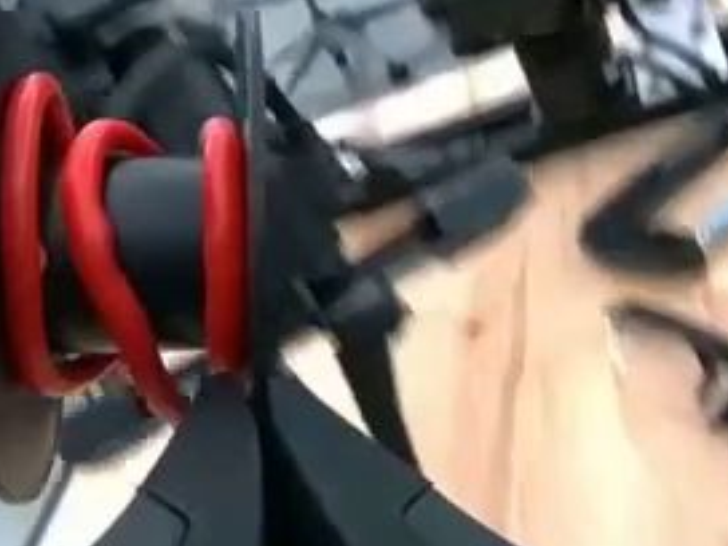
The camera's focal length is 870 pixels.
Given point (317, 204) and the spool seen at (113, 223), return the one farther from the camera.
point (317, 204)
Camera distance of point (667, 317) (m)?
0.467
Let me check the distance from the spool seen at (113, 223) to point (392, 330). [m]
0.193
Where along the depth axis is point (595, 330), counting from the camera (m)?
0.497
the depth at point (392, 330) (m)?
0.296
depth of point (429, 121)
[m]
0.735
